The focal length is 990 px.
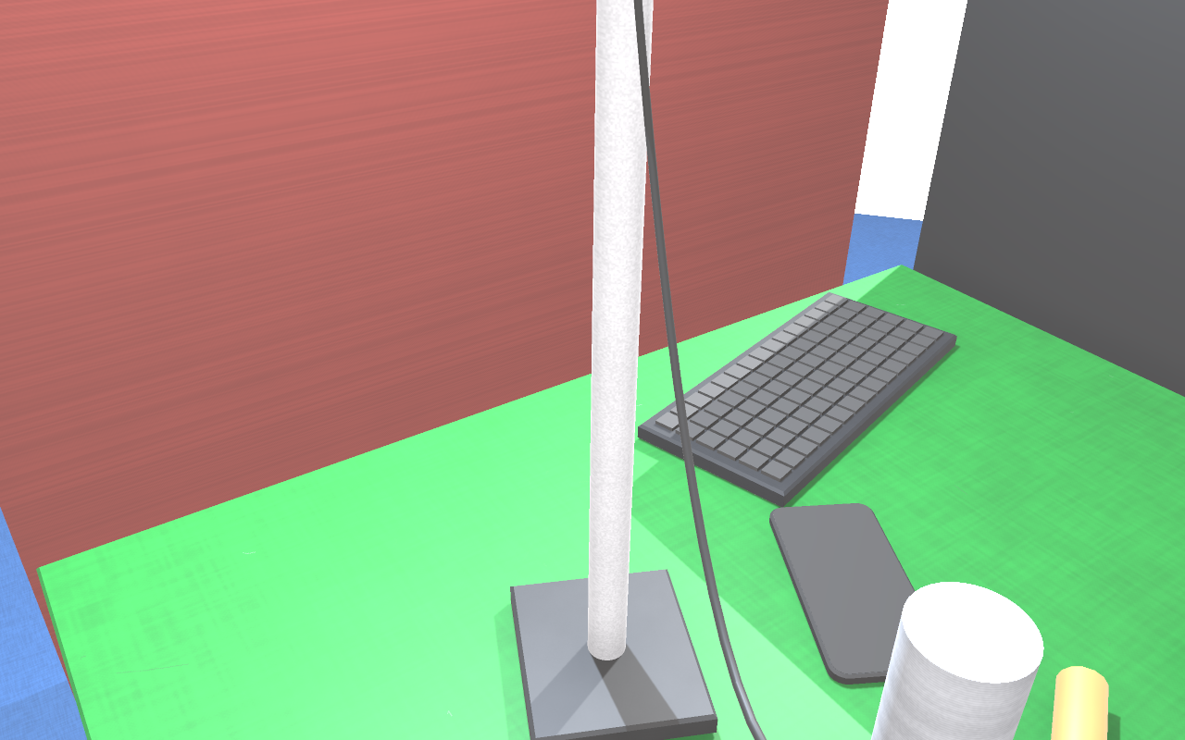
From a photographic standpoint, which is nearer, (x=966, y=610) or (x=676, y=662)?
(x=966, y=610)

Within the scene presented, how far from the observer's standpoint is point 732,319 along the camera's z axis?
3.479 feet

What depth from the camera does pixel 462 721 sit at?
54.6cm

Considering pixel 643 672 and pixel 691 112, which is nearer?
pixel 643 672

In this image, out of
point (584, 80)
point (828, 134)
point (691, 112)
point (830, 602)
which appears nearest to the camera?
point (830, 602)

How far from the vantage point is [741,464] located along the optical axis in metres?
0.724

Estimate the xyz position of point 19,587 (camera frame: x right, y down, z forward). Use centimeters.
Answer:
(-102.1, 38.9, 177.0)

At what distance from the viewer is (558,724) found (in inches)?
20.75

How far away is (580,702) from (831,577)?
191 millimetres

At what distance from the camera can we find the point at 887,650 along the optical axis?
1.911 ft

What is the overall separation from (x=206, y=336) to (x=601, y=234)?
416mm

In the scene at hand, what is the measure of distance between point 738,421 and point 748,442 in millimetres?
28

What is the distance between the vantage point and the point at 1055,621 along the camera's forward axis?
615 millimetres

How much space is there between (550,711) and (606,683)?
3.6 cm

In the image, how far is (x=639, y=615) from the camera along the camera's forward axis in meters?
0.595

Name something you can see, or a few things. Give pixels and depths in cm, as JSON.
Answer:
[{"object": "phone", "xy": [844, 585], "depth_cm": 62.8}]

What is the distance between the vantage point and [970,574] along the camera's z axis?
0.650m

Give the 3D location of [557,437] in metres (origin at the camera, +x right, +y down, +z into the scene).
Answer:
(-0.027, 0.052, 0.775)
